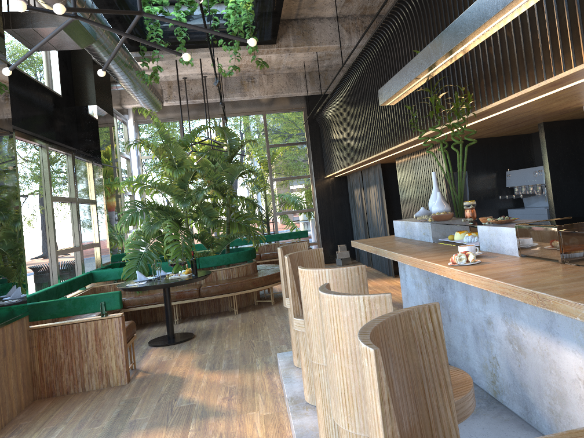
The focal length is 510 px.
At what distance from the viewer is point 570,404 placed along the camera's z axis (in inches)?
91.7

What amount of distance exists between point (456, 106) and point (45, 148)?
5.22 metres

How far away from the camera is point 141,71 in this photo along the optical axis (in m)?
7.34

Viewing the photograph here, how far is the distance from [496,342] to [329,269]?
1.21m

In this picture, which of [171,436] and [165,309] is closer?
[171,436]

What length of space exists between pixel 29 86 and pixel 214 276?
11.5ft

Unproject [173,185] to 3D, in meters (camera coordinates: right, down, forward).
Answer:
(-1.94, -0.57, 8.67)

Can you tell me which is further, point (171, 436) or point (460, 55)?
point (171, 436)

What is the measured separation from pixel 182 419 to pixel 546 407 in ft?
8.35

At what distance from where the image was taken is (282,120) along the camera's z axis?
12350mm

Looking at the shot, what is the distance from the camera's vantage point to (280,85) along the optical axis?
1145 cm

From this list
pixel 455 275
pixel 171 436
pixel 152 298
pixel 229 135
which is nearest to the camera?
pixel 455 275

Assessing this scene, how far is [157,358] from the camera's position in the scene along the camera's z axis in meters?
5.77

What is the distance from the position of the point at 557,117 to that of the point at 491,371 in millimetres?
2943

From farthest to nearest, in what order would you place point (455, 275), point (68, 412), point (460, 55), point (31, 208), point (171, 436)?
point (31, 208)
point (68, 412)
point (171, 436)
point (460, 55)
point (455, 275)

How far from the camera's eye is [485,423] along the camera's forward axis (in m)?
2.82

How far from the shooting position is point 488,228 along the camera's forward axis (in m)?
2.90

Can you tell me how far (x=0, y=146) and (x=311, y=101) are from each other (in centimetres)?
837

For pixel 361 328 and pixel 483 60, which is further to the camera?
pixel 483 60

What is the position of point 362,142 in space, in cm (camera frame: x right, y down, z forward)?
(114, -123, 819)

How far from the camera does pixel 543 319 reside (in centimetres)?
246

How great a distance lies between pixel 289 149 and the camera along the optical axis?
1237 centimetres

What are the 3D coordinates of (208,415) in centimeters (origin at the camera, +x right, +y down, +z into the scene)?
(-59, 142, 396)
